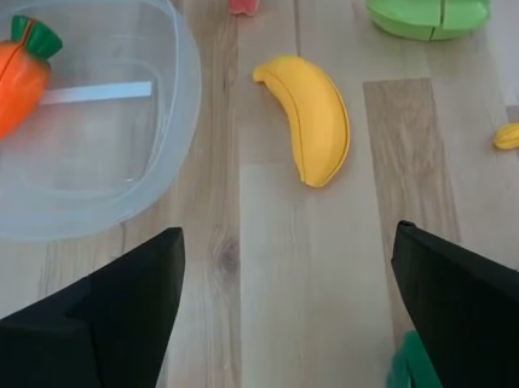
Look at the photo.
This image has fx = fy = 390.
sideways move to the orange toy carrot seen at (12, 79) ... Left 0.168 m.
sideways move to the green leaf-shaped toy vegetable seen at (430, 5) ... Right 0.105 m.
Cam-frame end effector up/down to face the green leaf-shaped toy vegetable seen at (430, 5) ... Up.
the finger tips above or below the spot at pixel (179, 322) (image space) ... Above.
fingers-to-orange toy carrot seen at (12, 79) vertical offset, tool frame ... Up 0.027 m.
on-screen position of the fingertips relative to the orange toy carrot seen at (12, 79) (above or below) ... Below.
